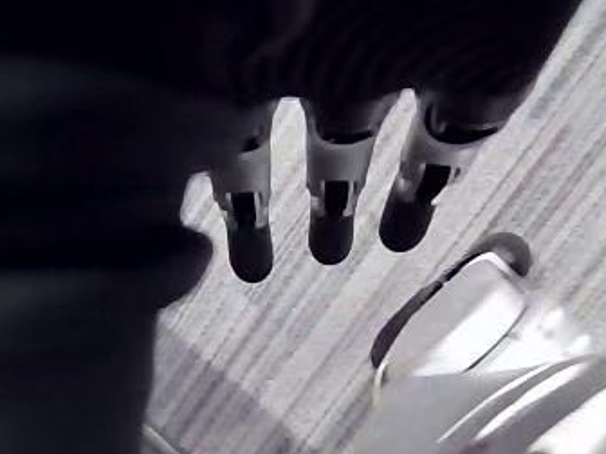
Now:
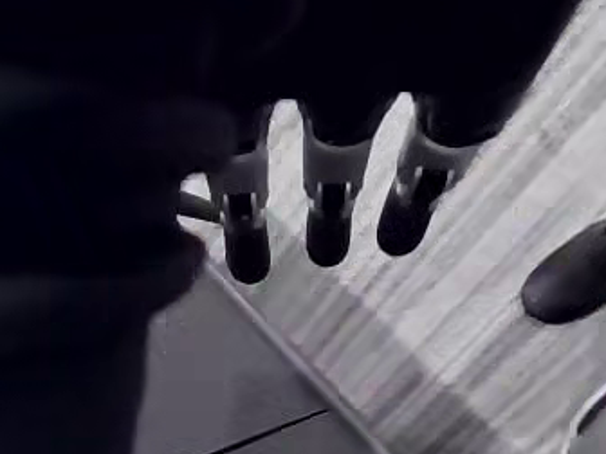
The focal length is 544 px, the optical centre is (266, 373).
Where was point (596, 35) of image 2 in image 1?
hidden
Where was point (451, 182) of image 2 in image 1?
on the gripper
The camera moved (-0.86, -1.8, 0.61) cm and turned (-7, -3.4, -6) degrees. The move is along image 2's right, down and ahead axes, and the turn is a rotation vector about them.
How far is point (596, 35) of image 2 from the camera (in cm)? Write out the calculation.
In image 1: hidden, so can't triangulate
Depth ~ 50.6 cm
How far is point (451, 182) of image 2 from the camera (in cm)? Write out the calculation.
In image 1: it moves with the camera, so can't triangulate
Depth ~ 14.4 cm
